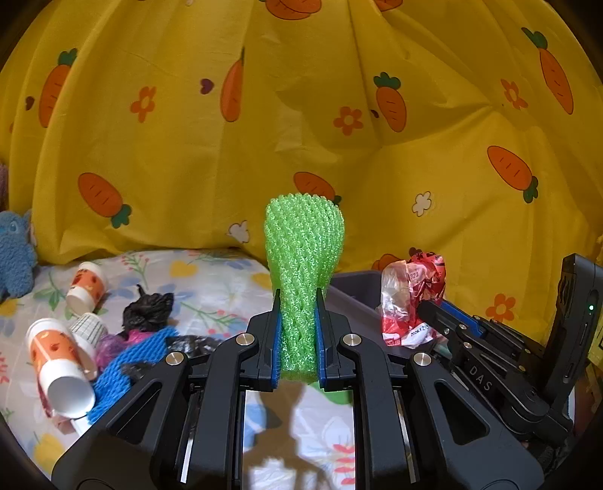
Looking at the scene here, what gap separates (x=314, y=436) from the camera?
0.607 ft

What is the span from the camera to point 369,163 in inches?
25.51

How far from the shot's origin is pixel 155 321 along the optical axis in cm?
26.1

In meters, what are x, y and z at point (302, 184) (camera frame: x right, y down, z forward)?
(0.012, -0.151, 0.617)

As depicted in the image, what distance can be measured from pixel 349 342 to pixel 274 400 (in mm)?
226

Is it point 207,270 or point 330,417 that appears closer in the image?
point 330,417

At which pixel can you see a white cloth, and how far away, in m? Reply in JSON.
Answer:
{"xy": [211, 279], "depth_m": 0.436}

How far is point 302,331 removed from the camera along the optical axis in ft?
0.310

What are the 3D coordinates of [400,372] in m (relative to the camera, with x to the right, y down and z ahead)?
(0.035, 0.045, 0.063)

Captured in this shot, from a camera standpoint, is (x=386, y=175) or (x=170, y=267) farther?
(x=386, y=175)

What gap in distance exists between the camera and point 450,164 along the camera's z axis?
0.470 meters

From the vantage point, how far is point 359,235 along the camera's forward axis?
708 mm

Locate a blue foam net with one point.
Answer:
(120, 375)

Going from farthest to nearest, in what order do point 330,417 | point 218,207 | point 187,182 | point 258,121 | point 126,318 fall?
point 258,121 → point 218,207 → point 187,182 → point 126,318 → point 330,417

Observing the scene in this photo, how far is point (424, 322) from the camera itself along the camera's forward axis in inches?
6.55

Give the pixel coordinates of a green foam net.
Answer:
[304,260]

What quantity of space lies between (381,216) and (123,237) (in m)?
0.702

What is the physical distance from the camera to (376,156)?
0.643m

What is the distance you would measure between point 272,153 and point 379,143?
0.326 meters

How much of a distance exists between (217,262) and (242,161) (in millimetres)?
229

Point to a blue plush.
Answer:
[15,256]
